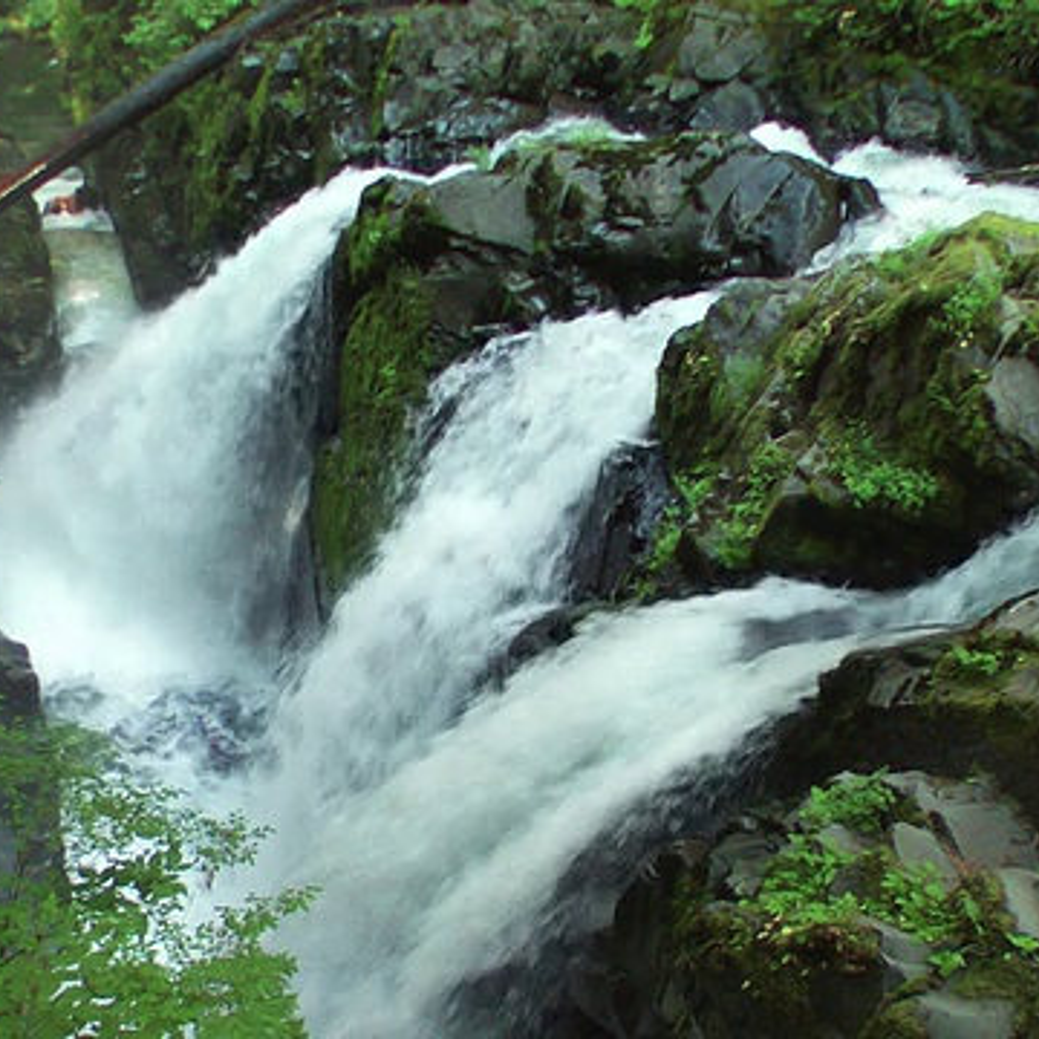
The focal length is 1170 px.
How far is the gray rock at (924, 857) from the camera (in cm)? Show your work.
Edges: (890, 836), (956, 868)
Actual size ≈ 23.1 cm
Apparent size = √((956 - 890)² + (868 - 836)²) = 73 px
Depth = focal length · actual size / apparent size = 1170 · 23.1 / 73 = 370.2 cm
